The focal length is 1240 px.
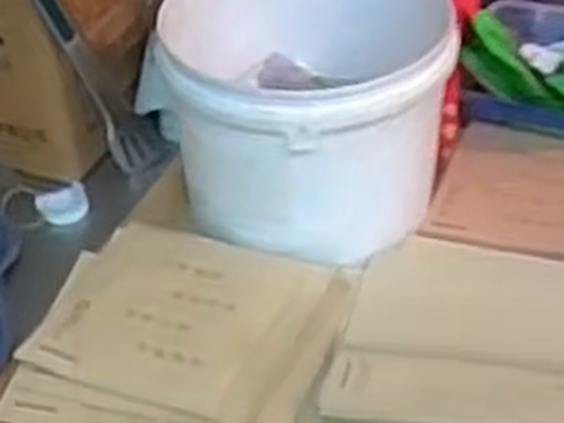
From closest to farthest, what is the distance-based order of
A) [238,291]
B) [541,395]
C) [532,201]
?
[541,395] → [238,291] → [532,201]

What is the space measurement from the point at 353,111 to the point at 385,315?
153 mm

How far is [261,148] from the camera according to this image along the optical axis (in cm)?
87.1

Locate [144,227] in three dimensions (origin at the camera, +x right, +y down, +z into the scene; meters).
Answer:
(-0.106, 0.013, 0.953)

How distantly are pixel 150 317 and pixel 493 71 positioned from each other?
36.7 centimetres

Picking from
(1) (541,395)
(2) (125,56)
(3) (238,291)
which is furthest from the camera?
(2) (125,56)

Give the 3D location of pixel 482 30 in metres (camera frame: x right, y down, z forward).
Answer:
(0.168, -0.152, 1.041)

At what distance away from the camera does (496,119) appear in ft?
3.560

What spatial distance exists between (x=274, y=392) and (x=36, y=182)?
36.9cm

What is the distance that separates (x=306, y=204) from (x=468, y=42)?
250 millimetres

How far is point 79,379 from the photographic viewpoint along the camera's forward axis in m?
0.830

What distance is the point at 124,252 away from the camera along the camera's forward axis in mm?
934

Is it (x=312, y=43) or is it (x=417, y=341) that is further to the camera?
(x=312, y=43)

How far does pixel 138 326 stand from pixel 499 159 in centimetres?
36.1

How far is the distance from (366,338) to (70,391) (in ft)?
0.691

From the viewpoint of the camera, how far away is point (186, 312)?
0.883m

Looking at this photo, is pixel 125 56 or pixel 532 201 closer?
pixel 532 201

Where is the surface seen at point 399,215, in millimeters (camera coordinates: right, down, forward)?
(91, 3, 960)

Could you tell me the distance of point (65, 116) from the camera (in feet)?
3.573

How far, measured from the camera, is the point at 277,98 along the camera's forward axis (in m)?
0.842

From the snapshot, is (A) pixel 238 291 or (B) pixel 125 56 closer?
(A) pixel 238 291

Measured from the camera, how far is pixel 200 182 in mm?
932

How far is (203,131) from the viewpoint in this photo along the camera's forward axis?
0.904 m
